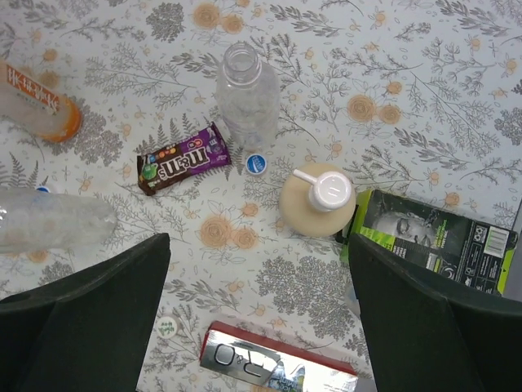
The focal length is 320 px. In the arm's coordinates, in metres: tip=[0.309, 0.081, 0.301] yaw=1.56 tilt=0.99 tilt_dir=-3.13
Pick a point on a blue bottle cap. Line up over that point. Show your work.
Blue bottle cap: pixel (256, 162)
Spot straight below the gripper: (268, 239)
Gap right in the image ~ -0.016 m
Gap up in the image ~ 0.102 m
Image right, in the arm's axes = (cos(yaw), sin(yaw)) = (cos(1.56), sin(1.56)) = (0.011, 1.000)
Image up, in the arm's axes = (-sin(yaw), cos(yaw)) = (-1.000, 0.011)
Move = gap right * image right + gap up * image up = -0.016 * (0.011, 1.000) + 0.102 * (-1.000, 0.011) = (-0.102, -0.015) m
New position = tip + move = (0.309, 0.081) + (-0.102, -0.015) = (0.207, 0.066) m
Length of the move = sqrt((-0.102)**2 + (-0.015)**2) = 0.103 m
Lined up before moving (within 0.02 m)? 0.103 >= 0.02, so no
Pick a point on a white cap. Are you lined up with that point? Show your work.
White cap: pixel (330, 189)
Spot straight below the gripper: (268, 239)
Gap right in the image ~ 0.052 m
Gap up in the image ~ 0.039 m
Image right, in the arm's axes = (cos(yaw), sin(yaw)) = (cos(1.56), sin(1.56)) = (0.011, 1.000)
Image up, in the arm's axes = (-sin(yaw), cos(yaw)) = (-1.000, 0.011)
Move = gap right * image right + gap up * image up = 0.052 * (0.011, 1.000) + 0.039 * (-1.000, 0.011) = (-0.038, 0.052) m
New position = tip + move = (0.309, 0.081) + (-0.038, 0.052) = (0.271, 0.133) m
Length of the move = sqrt((-0.038)**2 + 0.052**2) = 0.064 m
Lined up (within 0.02 m)? 0.064 >= 0.02, so no
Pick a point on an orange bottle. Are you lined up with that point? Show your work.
Orange bottle: pixel (44, 112)
Spot straight below the gripper: (268, 239)
Gap right in the image ~ -0.269 m
Gap up in the image ~ 0.151 m
Image right, in the arm's axes = (cos(yaw), sin(yaw)) = (cos(1.56), sin(1.56)) = (0.011, 1.000)
Image up, in the arm's axes = (-sin(yaw), cos(yaw)) = (-1.000, 0.011)
Move = gap right * image right + gap up * image up = -0.269 * (0.011, 1.000) + 0.151 * (-1.000, 0.011) = (-0.154, -0.267) m
New position = tip + move = (0.309, 0.081) + (-0.154, -0.267) = (0.155, -0.186) m
Length of the move = sqrt((-0.154)**2 + (-0.267)**2) = 0.308 m
Lined up (within 0.02 m)? 0.308 >= 0.02, so no
